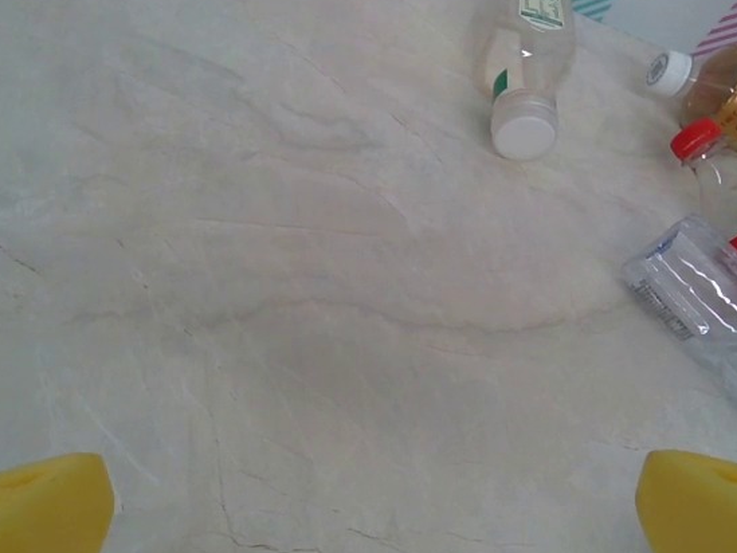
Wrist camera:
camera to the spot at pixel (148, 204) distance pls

0.281 metres

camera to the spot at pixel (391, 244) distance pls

0.303 metres

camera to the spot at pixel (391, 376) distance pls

0.266 metres

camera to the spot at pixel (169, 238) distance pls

0.274 metres

